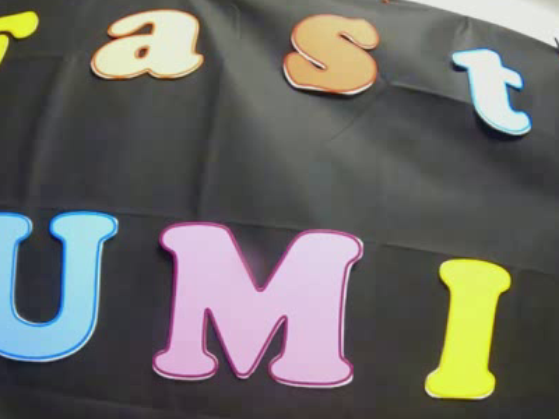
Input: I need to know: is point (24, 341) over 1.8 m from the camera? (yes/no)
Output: no
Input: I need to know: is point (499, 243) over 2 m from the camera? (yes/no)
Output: no
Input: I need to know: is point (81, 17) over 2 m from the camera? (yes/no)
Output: no
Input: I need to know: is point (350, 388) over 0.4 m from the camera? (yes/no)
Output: yes
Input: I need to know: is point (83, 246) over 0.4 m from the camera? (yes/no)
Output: yes
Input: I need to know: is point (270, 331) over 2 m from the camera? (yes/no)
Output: no
